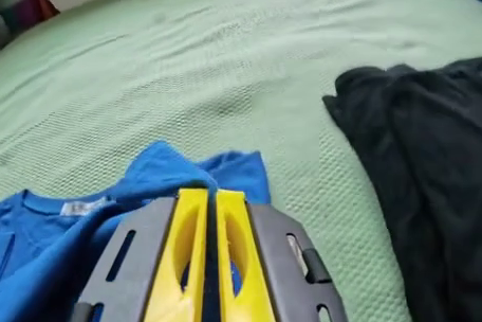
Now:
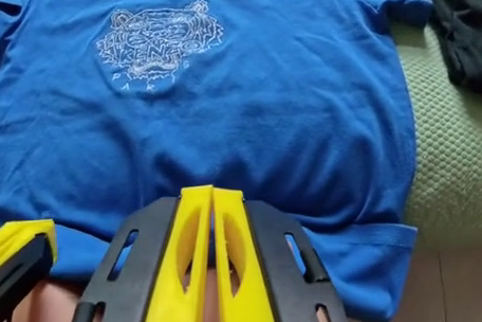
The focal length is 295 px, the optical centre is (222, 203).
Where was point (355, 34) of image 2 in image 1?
out of view
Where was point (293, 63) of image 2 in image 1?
out of view
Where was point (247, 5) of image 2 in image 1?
out of view
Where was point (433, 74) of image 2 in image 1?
out of view
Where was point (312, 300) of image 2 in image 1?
on the gripper
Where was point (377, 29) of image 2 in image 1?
out of view
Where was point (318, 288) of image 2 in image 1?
on the gripper
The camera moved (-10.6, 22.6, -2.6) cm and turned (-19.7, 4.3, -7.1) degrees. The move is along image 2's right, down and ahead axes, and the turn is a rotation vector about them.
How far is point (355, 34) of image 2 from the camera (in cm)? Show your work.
In image 1: out of view, so can't triangulate
Depth by eye: about 22.5 cm
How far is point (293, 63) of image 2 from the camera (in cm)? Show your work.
In image 1: out of view, so can't triangulate
Depth by eye: about 22.5 cm
